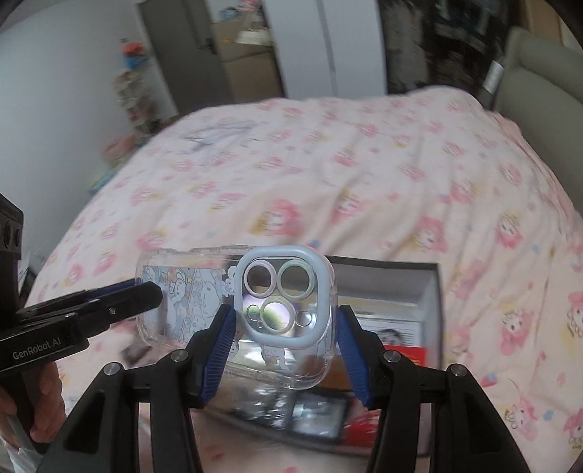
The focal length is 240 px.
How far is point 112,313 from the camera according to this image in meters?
0.11

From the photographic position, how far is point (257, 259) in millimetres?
121

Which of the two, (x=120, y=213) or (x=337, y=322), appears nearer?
(x=337, y=322)

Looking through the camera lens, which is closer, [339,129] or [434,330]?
[434,330]

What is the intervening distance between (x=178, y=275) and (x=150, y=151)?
1.13 m

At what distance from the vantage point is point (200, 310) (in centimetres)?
13.4

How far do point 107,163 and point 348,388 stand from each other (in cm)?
249.1

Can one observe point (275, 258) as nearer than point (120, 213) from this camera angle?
Yes

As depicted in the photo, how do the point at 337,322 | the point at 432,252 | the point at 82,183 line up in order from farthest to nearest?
the point at 82,183 → the point at 432,252 → the point at 337,322

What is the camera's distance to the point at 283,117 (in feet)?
3.00

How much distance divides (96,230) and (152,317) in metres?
0.77

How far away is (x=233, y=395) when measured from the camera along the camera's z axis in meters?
0.26

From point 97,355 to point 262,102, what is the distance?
116.3cm

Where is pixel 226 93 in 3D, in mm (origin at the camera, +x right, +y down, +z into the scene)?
(-685, -1552, 2194)

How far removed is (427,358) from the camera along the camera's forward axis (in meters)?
0.25

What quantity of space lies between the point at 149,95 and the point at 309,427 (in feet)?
9.50

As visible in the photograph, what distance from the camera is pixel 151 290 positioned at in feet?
0.45

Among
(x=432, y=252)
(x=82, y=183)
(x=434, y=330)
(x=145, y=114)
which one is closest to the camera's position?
(x=434, y=330)

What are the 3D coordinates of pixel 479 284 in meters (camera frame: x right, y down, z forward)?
(0.328, 0.078, 0.317)

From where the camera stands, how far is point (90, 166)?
1.57 metres

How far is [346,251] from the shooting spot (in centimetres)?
42.4

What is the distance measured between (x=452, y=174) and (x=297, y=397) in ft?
1.90

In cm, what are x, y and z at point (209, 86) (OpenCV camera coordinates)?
(-88.2, -167.8, 216.2)
